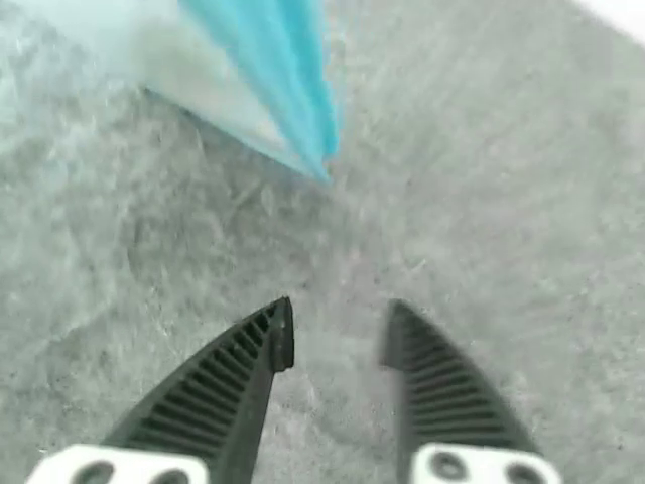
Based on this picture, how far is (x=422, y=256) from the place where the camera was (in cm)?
26.7

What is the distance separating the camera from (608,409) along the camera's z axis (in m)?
0.262

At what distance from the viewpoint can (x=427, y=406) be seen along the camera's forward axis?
0.093m

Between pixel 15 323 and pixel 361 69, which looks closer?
pixel 15 323

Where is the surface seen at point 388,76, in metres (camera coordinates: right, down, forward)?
(0.038, -0.109, 0.299)

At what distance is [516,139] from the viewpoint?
30.4 cm

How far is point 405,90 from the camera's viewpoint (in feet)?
0.979

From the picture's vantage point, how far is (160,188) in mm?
250

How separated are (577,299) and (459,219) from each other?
8.8cm

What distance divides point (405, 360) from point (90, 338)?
17.8 centimetres

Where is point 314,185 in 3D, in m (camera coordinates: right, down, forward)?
(-0.010, -0.034, 0.267)

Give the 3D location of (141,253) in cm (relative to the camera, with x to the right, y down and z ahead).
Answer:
(-9.9, 0.6, 23.8)

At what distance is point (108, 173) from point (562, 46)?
1.056 feet

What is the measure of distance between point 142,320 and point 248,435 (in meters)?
0.157

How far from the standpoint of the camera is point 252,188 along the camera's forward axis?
0.260 m

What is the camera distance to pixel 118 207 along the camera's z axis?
0.243m

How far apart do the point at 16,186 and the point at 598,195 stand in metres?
0.348

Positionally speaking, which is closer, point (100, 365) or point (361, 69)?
point (100, 365)

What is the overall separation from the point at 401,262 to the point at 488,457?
0.191 metres

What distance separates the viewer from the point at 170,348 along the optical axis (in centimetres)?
22.8
